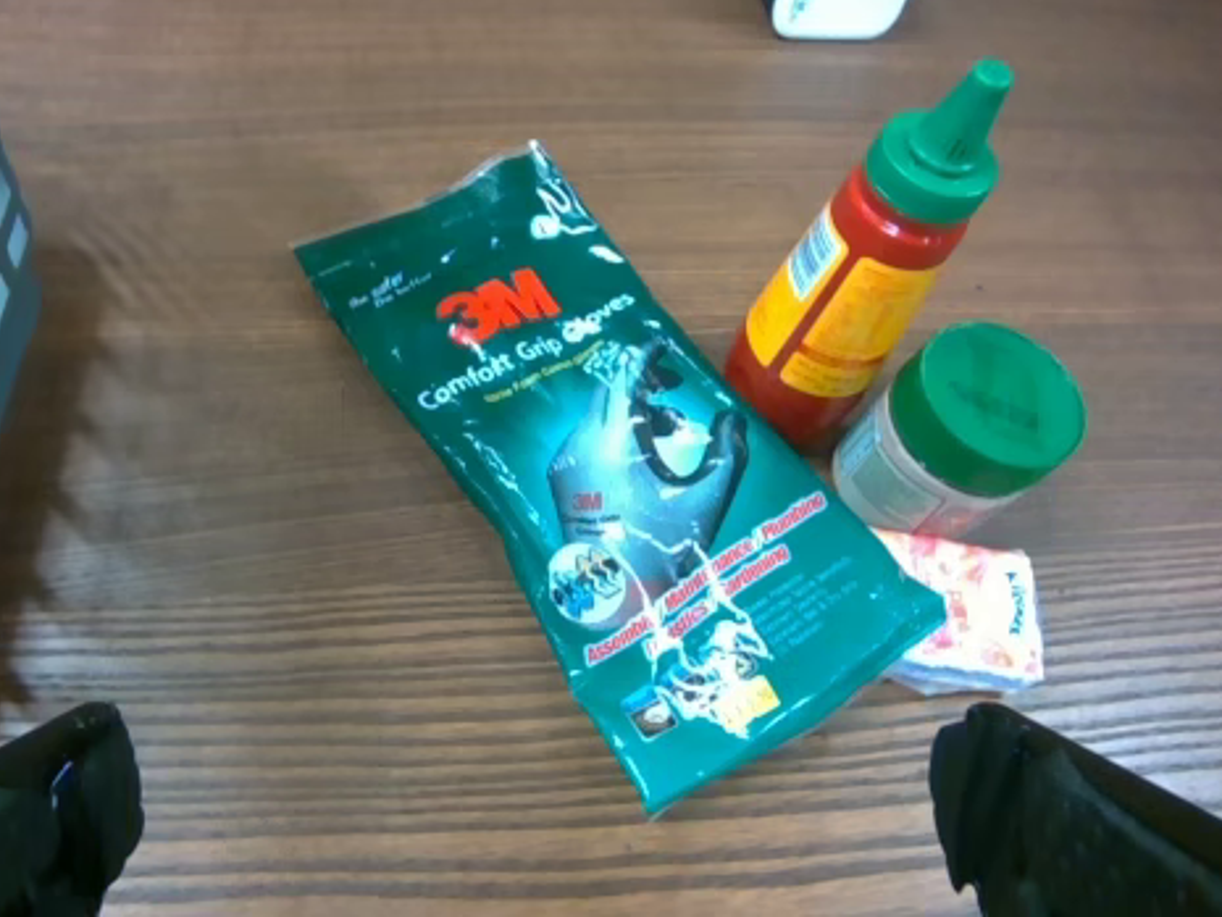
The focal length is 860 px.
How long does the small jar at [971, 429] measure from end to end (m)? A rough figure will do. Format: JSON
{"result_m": 0.09}
